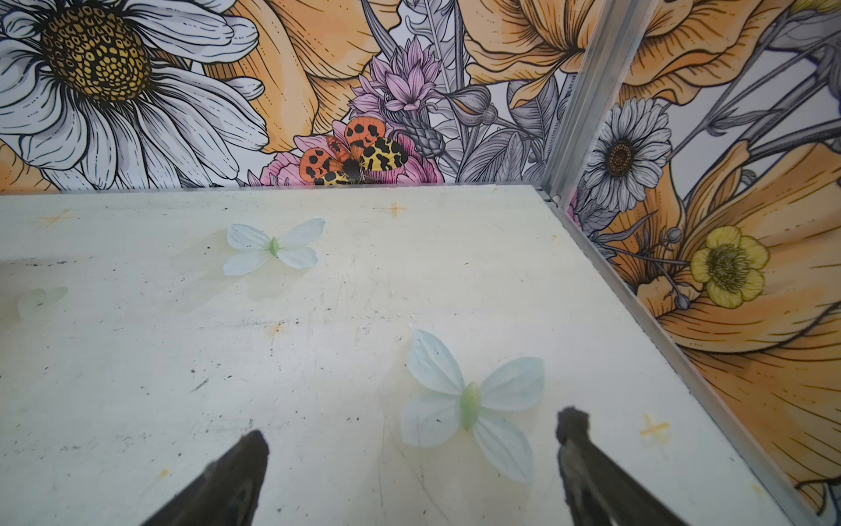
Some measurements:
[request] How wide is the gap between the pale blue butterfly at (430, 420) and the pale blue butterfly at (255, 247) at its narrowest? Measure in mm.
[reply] 130
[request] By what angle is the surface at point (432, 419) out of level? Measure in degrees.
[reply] 1
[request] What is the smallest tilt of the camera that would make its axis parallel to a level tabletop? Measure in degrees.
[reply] 42
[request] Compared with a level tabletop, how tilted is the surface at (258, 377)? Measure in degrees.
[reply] 0
